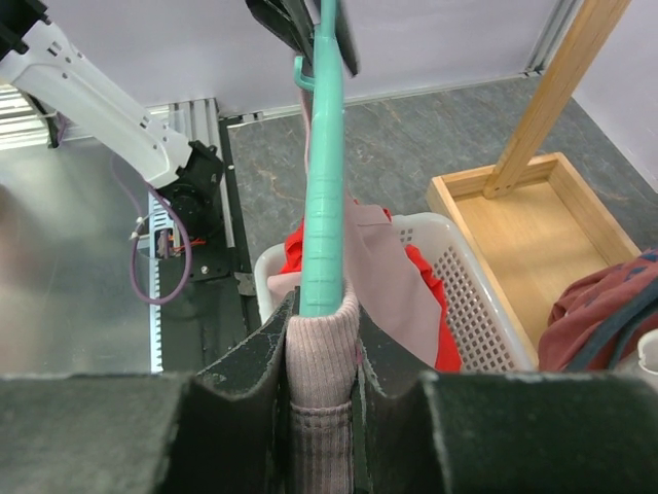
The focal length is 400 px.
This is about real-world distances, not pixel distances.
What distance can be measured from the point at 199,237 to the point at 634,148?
78.3 centimetres

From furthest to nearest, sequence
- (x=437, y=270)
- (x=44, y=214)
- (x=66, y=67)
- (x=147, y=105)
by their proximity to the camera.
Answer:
(x=147, y=105) > (x=44, y=214) > (x=437, y=270) > (x=66, y=67)

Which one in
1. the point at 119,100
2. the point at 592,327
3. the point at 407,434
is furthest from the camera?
the point at 119,100

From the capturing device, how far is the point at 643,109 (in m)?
0.702

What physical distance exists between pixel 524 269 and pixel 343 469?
0.586m

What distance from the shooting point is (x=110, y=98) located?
0.432 m

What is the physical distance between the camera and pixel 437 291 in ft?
1.737

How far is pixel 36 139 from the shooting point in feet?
2.421

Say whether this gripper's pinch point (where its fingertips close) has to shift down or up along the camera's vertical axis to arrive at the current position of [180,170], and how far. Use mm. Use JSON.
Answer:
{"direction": "up", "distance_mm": 116}

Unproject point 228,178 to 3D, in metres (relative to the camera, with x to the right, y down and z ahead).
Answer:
(-0.175, -0.123, 0.713)

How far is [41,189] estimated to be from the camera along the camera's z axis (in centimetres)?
67.7

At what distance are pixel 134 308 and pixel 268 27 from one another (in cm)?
45.1

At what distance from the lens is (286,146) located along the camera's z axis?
2.418ft

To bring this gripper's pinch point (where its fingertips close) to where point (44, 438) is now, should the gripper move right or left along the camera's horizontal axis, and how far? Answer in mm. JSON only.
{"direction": "left", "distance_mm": 20}

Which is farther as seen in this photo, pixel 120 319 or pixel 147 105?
pixel 147 105

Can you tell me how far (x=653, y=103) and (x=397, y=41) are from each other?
46.4 cm

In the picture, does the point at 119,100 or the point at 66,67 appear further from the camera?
the point at 119,100

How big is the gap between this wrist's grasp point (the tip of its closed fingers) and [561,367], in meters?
0.326

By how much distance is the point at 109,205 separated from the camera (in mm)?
660

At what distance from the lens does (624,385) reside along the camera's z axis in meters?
0.035

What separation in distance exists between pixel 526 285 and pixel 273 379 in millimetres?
595

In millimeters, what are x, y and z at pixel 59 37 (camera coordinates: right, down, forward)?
(-267, -210, 396)

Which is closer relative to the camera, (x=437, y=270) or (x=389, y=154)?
(x=437, y=270)

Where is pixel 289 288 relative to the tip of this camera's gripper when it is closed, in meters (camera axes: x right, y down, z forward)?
(-0.042, 0.027, 0.319)

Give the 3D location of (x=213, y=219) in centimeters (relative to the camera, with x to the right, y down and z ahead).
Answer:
(-16.9, -4.2, 59.5)

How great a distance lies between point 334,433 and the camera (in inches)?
3.66

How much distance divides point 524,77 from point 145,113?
0.773 metres
